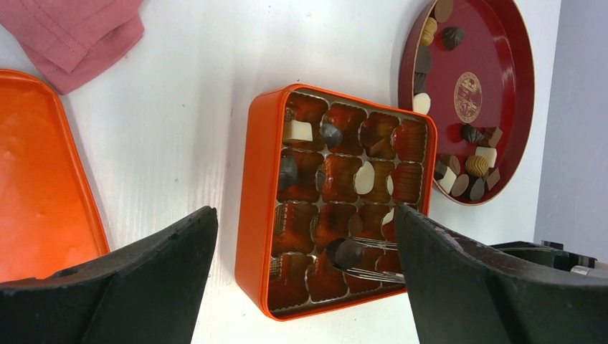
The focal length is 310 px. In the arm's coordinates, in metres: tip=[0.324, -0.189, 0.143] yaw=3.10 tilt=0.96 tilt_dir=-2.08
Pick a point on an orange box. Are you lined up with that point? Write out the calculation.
Orange box: pixel (294, 218)
Going straight down, the gripper lands at: (221, 187)
Gap right in the image ≈ 0.054 m
Gap up in the image ≈ -0.028 m
Image right, in the arm's axes = (cos(yaw), sin(yaw)) = (cos(3.10), sin(3.10)) = (-0.999, 0.042)
Image up, in the arm's axes = (-sin(yaw), cos(yaw)) = (-0.042, -0.999)
Move = gap right × image right + gap up × image up = 0.054 × (-0.999, 0.042) + (-0.028) × (-0.042, -0.999) = (-0.053, 0.030) m
Goal = tip + move = (0.324, -0.189) + (-0.053, 0.030) = (0.271, -0.159) m
Length of the move = √((-0.053)² + 0.030²) = 0.061 m
Lined up (within 0.02 m)? 0.061 ≥ 0.02, so no
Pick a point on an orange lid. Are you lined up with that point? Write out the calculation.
Orange lid: pixel (51, 229)
Going straight down, the gripper lands at: (221, 187)
Gap right in the image ≈ -0.113 m
Gap up in the image ≈ -0.021 m
Image right, in the arm's axes = (cos(yaw), sin(yaw)) = (cos(3.10), sin(3.10)) = (-0.999, 0.042)
Image up, in the arm's axes = (-sin(yaw), cos(yaw)) = (-0.042, -0.999)
Move = gap right × image right + gap up × image up = -0.113 × (-0.999, 0.042) + (-0.021) × (-0.042, -0.999) = (0.114, 0.016) m
Goal = tip + move = (0.324, -0.189) + (0.114, 0.016) = (0.438, -0.173) m
Length of the move = √(0.114² + 0.016²) = 0.115 m
Lined up (within 0.02 m)? 0.115 ≥ 0.02, so no
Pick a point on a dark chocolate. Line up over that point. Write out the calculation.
Dark chocolate: pixel (472, 135)
Going straight down, the gripper lands at: (221, 187)
Gap right in the image ≈ 0.337 m
Gap up in the image ≈ 0.051 m
Image right, in the arm's axes = (cos(yaw), sin(yaw)) = (cos(3.10), sin(3.10)) = (-0.999, 0.042)
Image up, in the arm's axes = (-sin(yaw), cos(yaw)) = (-0.042, -0.999)
Move = gap right × image right + gap up × image up = 0.337 × (-0.999, 0.042) + 0.051 × (-0.042, -0.999) = (-0.339, -0.037) m
Goal = tip + move = (0.324, -0.189) + (-0.339, -0.037) = (-0.015, -0.226) m
Length of the move = √((-0.339)² + (-0.037)²) = 0.341 m
Already lined up (within 0.02 m)? 0.341 ≥ 0.02, so no
